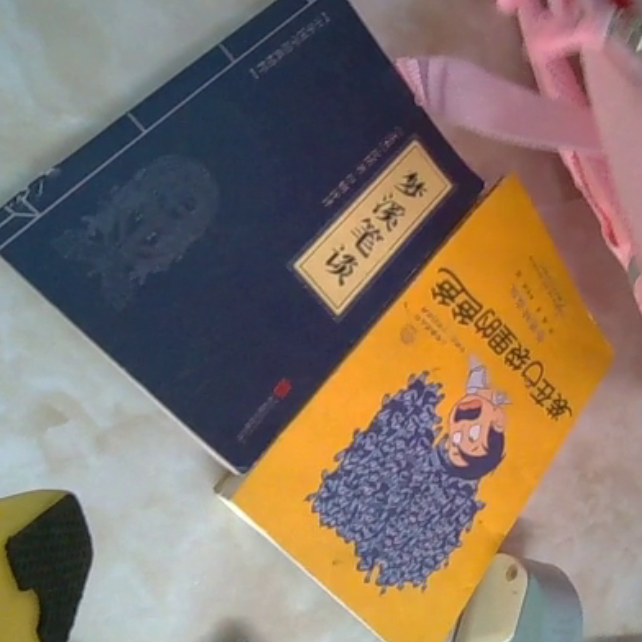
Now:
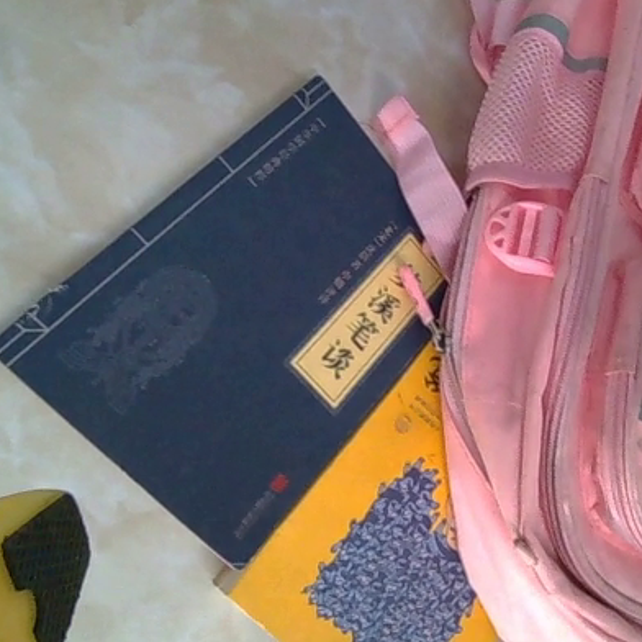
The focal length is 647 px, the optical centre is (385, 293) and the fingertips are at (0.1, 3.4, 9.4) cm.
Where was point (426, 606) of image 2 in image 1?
[427, 520]
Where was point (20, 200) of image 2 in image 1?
[6, 76]
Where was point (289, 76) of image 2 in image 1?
out of view
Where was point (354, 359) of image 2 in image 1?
[358, 266]
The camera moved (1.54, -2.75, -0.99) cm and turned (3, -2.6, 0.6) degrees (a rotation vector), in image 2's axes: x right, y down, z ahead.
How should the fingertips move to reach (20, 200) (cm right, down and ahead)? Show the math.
In image 1: (6, 76)
Lens distortion: small
Without the rotation = (6, 76) rotated by (-3, 2.6, -0.6) degrees = (48, 122)
Shift in y = 122 − 200 = -78 px
Pixels from centre = 122 − 293 = -171 px
Depth = (focal length × move down − pixels from centre × move ahead) / shift = (647 × (-2.75) − (-171) × (-0.99)) / (-78) = (-1779.25 − 169.29) / (-78) = -1948.54 / (-78) = 25.0 cm
Right of the camera ≈ -14.3 cm
Down from the camera ≈ -3.6 cm
From the fingertips = (right, down, depth) − fingertips = (-14.3, -3.6, 25.0) − (0.1, 3.4, 9.4) = (-14.4, -7.0, 15.6) cm
Between the fingers? no
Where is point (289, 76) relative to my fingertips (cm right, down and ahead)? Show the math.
In image 1: out of view, so can't triangulate
Depth ≈ 30.5 cm
Right of the camera = (x − centre x) × depth / focal length = (289 − 385) × 30.5 / 647 = -4.5 cm
Down from the camera = (y − centre y) × depth / focal length = (76 − 293) × 30.5 / 647 = -10.2 cm
From the fingertips = (right, down, depth) − fingertips = (-4.5, -10.2, 30.5) − (0.1, 3.4, 9.4) = (-4.6, -13.6, 21.1) cm
Between the fingers? no
